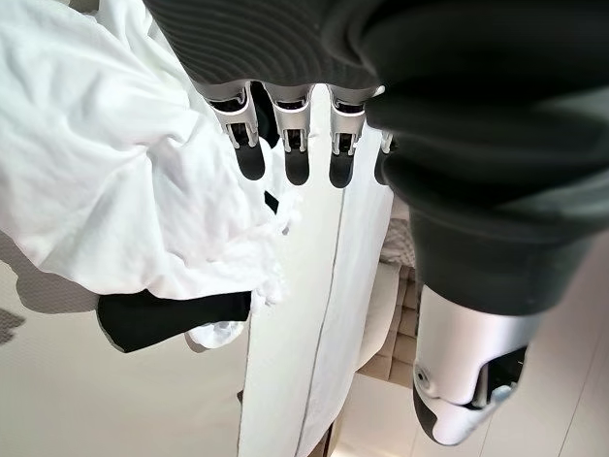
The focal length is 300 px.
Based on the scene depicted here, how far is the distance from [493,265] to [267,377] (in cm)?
70.3

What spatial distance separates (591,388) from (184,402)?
1.769 m

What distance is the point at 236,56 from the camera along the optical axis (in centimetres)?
7.9

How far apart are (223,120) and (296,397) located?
893mm

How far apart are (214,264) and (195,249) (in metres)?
0.038

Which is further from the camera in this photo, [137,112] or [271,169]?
[271,169]

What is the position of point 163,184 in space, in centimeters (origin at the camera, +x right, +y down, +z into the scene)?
(-15.5, -4.7, 34.8)

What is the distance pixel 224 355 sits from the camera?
0.514m

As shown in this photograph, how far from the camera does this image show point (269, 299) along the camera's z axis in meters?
0.600

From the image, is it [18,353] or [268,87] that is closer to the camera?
[268,87]

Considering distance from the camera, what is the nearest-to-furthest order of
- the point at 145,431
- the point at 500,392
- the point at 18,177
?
the point at 500,392
the point at 18,177
the point at 145,431

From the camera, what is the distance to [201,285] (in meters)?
0.377

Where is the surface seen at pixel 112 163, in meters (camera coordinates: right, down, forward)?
(-0.183, -0.062, 0.306)

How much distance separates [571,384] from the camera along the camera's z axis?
1.325 metres

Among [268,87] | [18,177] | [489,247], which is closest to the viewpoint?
[489,247]

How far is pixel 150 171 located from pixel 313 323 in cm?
66.7

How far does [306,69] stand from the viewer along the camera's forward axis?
0.076m

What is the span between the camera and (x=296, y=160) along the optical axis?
0.180 m

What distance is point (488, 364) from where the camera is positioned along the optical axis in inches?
3.19

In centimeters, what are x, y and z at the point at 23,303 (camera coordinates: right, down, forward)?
(-24.1, 6.5, 26.9)

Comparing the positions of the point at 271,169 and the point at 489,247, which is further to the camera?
the point at 271,169

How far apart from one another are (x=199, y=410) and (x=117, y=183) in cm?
37.4

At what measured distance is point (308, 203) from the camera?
0.699 metres
